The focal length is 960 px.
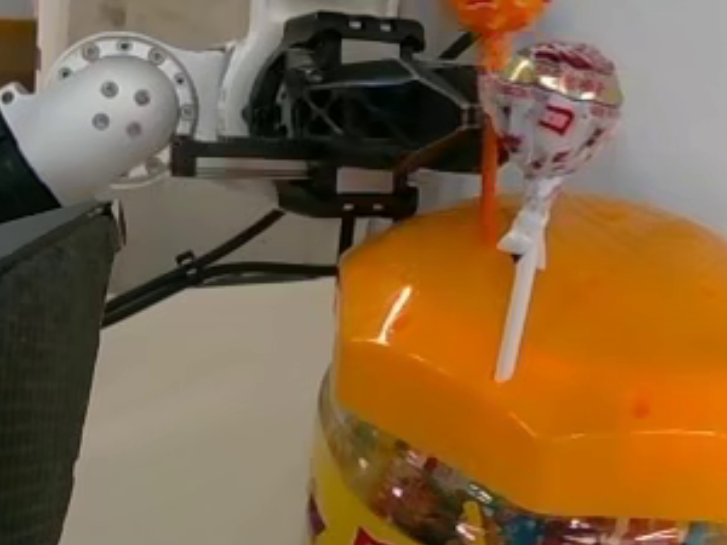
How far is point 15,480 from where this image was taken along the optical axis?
0.248ft

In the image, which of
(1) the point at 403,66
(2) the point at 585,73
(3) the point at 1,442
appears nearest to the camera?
(3) the point at 1,442

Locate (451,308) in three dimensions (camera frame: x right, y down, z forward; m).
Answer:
(0.021, 0.008, 0.225)

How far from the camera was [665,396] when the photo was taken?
0.210m

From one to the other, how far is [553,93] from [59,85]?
211 millimetres

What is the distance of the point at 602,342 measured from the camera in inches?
8.72

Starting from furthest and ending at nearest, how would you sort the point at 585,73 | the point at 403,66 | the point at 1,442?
1. the point at 403,66
2. the point at 585,73
3. the point at 1,442

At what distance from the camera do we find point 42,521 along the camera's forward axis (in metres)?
0.081

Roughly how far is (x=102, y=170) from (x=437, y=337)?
166 millimetres

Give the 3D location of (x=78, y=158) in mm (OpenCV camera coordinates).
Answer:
(-98, -40, 331)

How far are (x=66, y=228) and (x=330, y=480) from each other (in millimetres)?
167

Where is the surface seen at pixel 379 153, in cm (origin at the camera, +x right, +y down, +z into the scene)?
(0.4, -3.3, 26.3)

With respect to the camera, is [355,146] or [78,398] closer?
[78,398]

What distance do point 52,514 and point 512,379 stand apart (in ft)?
0.464

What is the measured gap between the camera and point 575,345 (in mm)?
220

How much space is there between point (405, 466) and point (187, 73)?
0.588 ft

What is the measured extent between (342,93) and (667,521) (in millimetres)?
137

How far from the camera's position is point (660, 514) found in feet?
0.691

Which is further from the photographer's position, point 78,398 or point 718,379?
point 718,379

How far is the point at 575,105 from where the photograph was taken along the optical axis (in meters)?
0.183

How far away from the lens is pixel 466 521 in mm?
219

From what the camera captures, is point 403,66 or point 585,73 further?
point 403,66

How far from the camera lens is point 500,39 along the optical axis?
187 mm
